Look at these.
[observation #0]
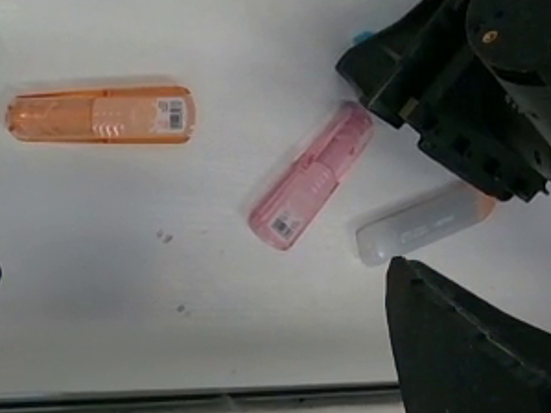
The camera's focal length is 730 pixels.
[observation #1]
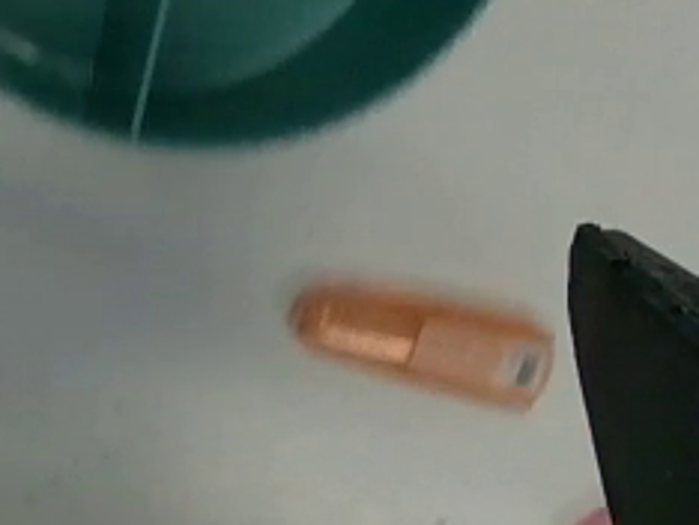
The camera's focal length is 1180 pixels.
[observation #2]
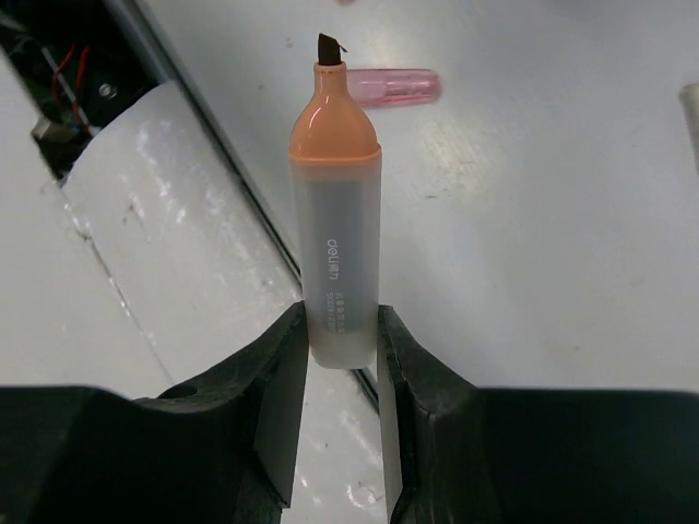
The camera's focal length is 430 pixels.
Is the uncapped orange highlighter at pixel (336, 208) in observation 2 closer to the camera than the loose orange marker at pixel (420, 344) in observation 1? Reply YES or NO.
YES
